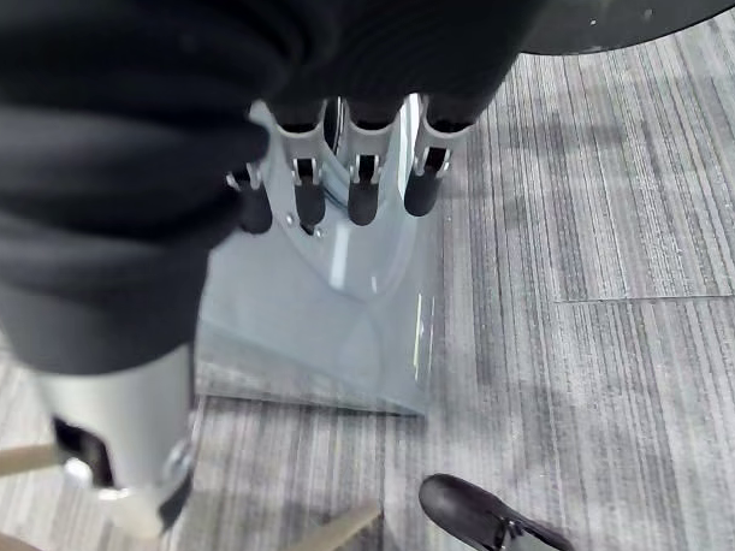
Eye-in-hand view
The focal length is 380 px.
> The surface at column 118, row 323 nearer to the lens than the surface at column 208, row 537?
yep
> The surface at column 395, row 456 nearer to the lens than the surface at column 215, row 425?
yep
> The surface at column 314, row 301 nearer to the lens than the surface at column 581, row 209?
yep
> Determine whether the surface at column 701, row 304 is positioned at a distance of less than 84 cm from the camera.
yep
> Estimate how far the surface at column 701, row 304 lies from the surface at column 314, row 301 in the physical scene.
49.5 cm
